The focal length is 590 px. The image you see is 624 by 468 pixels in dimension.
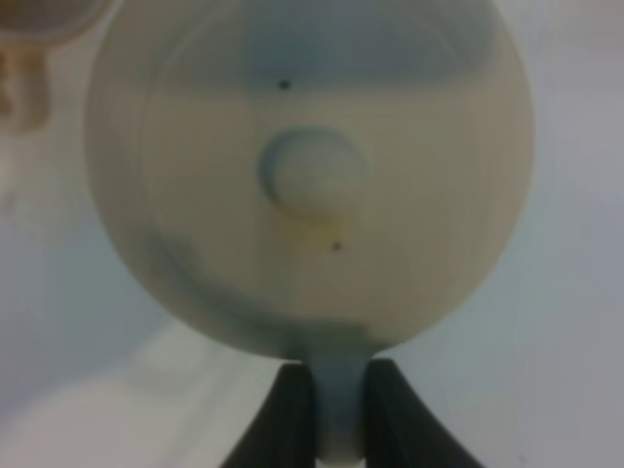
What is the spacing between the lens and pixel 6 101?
0.17 m

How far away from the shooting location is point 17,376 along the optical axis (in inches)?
7.40

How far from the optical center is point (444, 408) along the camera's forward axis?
0.969 ft

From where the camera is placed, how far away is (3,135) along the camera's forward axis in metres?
0.17

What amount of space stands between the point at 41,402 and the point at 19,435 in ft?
0.04

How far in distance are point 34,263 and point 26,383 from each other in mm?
40

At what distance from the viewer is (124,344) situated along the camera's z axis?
0.22 m

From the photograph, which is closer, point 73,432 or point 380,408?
point 380,408

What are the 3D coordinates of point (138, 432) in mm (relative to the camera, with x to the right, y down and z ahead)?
(-70, 78, 238)

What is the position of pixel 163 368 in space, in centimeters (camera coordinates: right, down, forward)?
(-6.0, 5.3, 23.8)

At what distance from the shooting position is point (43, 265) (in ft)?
0.61

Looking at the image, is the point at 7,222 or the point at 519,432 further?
the point at 519,432

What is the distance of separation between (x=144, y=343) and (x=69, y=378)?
30mm

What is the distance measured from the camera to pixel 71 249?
0.19 m

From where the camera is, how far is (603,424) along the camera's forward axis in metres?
0.30

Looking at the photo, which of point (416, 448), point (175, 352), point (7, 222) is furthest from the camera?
point (175, 352)

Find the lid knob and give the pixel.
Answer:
(314, 175)

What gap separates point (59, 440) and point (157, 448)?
1.94 inches
